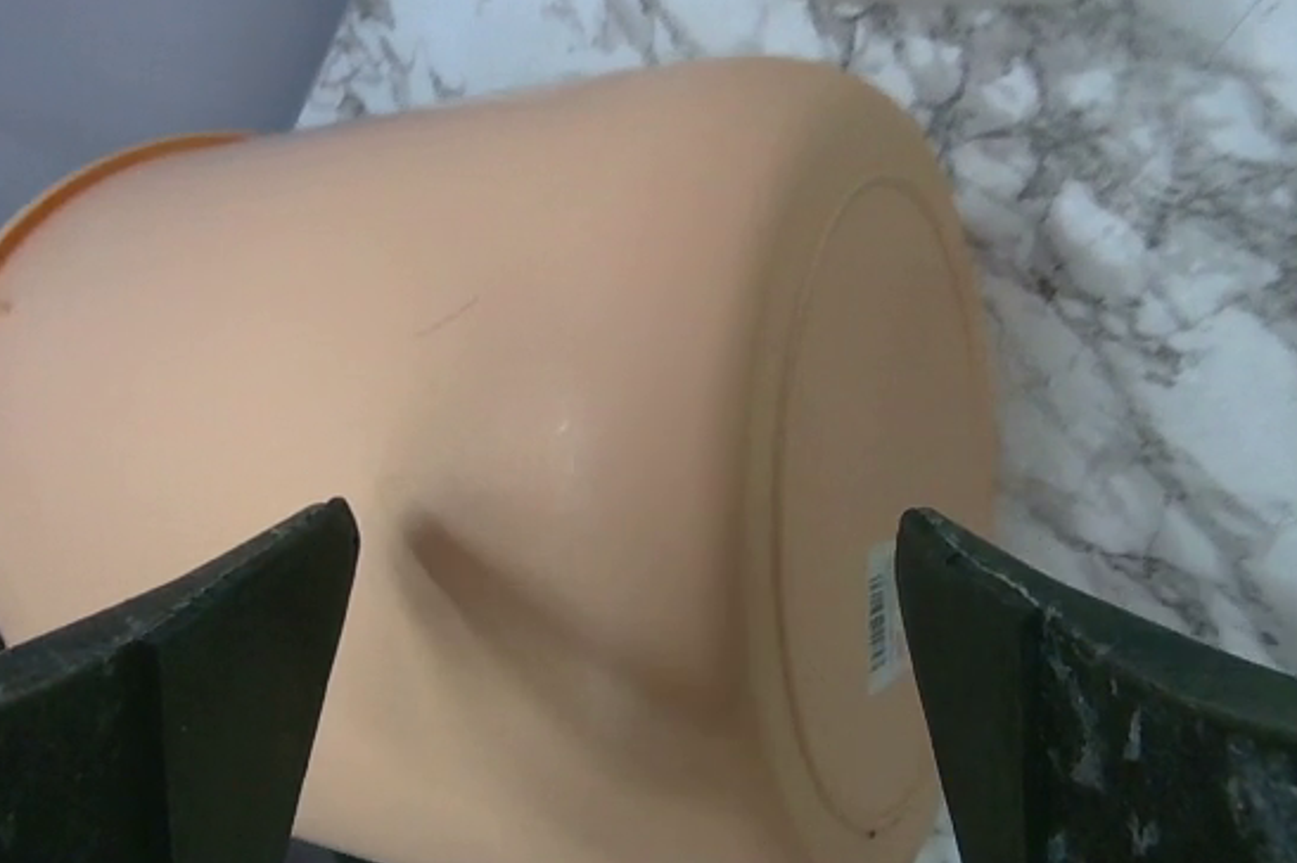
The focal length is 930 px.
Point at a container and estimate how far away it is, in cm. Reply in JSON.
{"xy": [605, 375], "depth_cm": 14.5}
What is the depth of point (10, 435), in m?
0.223
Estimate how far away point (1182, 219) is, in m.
0.274
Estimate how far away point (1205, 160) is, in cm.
26.9
